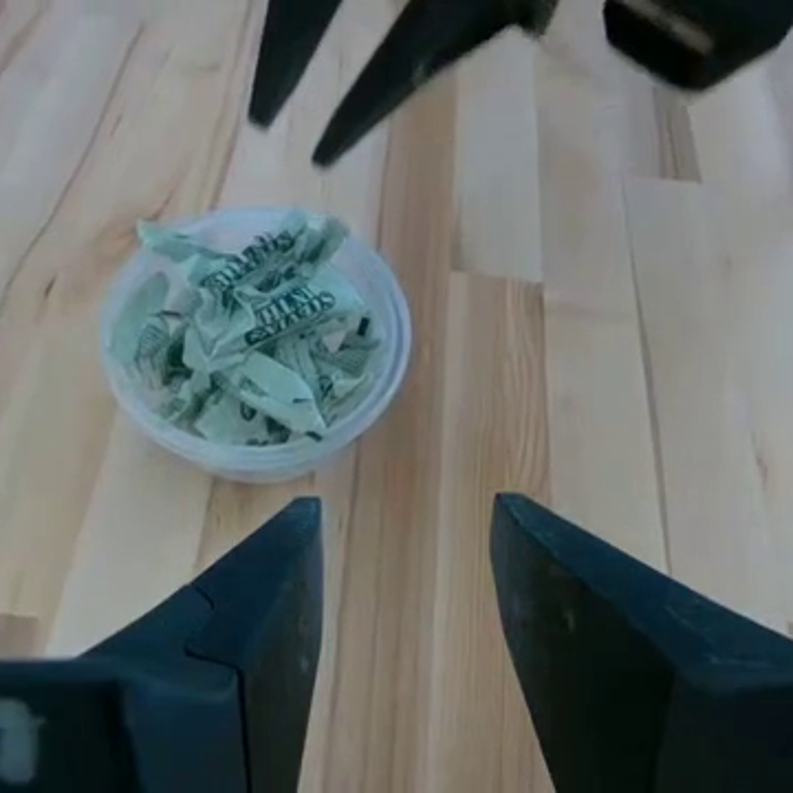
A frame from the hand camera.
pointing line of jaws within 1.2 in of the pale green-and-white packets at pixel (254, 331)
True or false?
false
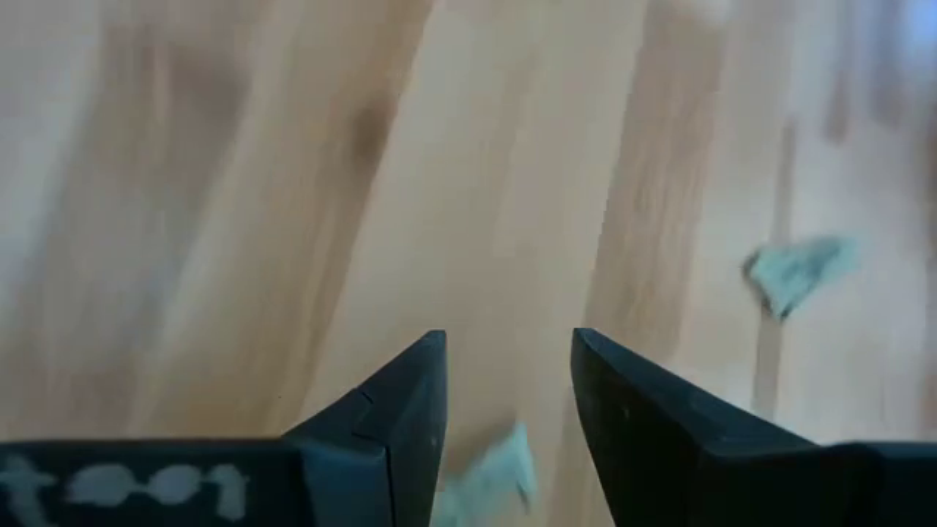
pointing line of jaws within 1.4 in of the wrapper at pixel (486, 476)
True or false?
false
